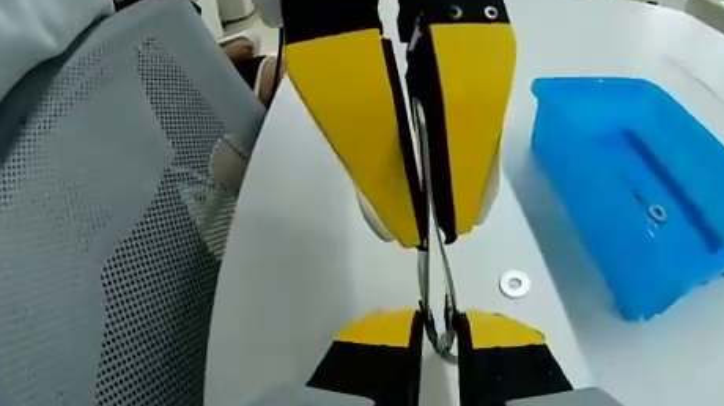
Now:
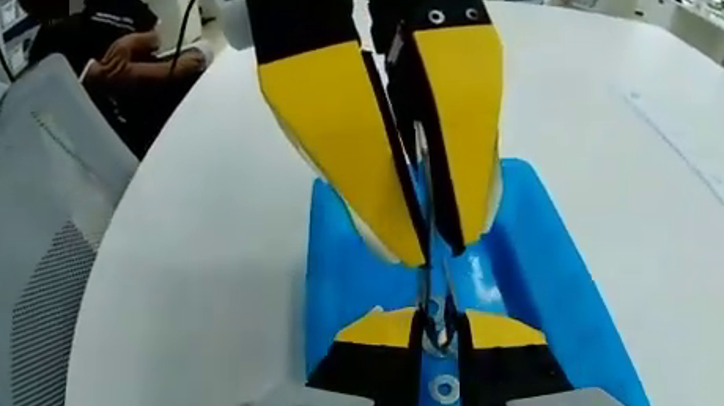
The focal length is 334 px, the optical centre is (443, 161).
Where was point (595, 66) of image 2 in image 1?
[646, 40]
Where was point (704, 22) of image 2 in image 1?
[716, 8]
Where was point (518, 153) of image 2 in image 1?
hidden
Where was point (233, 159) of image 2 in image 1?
hidden
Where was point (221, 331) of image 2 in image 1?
hidden
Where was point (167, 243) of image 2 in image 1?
hidden
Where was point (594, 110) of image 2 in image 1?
[658, 70]
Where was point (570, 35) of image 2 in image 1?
[616, 16]
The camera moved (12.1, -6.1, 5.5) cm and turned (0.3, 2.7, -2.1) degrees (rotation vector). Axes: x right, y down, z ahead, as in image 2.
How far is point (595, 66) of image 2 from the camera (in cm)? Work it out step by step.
Same point in image 1: (646, 40)
Lens distortion: too large to triangulate
Estimated depth: about 47.3 cm
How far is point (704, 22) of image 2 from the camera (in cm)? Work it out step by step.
Same point in image 1: (716, 8)
Lens distortion: too large to triangulate
Estimated depth: about 205.1 cm
